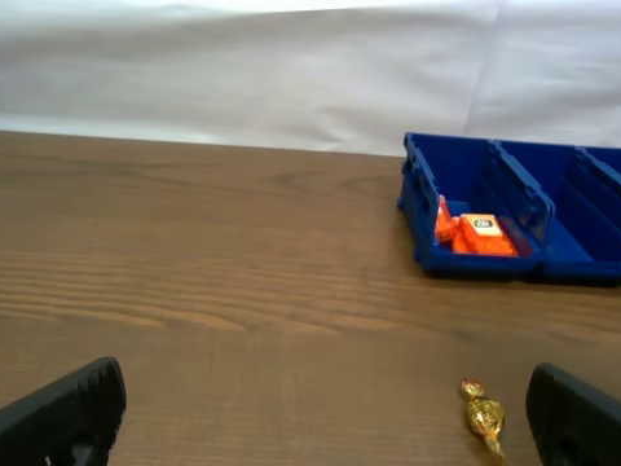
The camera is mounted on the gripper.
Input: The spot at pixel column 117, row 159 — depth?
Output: About 54.8 cm.
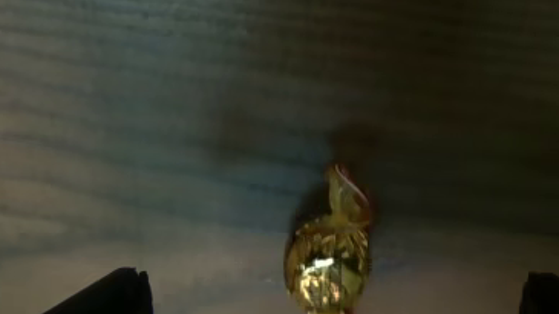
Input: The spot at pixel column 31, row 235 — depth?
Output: About 14.0 cm.
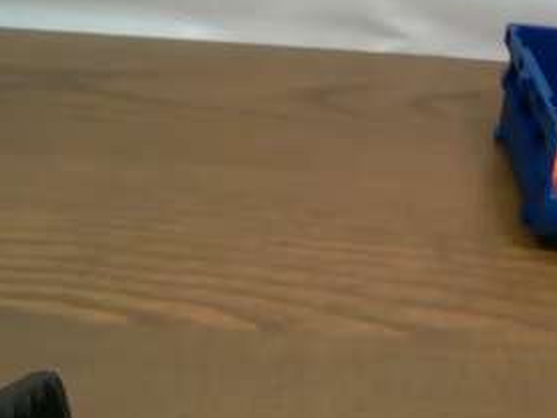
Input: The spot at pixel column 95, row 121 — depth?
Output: About 49.4 cm.
